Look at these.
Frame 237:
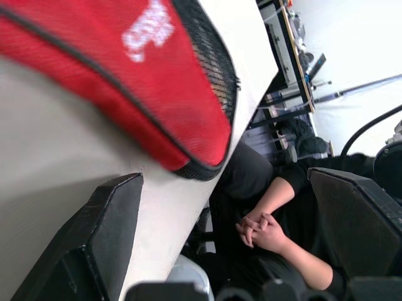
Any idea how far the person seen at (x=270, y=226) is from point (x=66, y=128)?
713 millimeters
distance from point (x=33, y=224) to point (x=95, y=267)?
29 millimeters
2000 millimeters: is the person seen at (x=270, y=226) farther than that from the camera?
No
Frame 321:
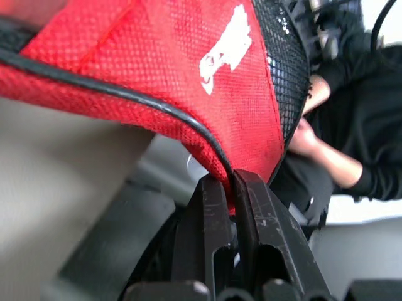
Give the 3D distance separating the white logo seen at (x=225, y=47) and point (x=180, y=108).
45 millimeters
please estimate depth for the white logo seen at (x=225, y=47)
98 millimeters
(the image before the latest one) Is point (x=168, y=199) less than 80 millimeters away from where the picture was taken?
No
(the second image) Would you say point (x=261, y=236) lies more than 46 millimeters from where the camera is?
Yes
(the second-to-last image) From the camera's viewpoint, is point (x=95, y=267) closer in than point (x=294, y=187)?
Yes
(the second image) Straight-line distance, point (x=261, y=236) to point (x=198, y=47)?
62 millimeters
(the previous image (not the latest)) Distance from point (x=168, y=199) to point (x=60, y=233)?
67 millimeters
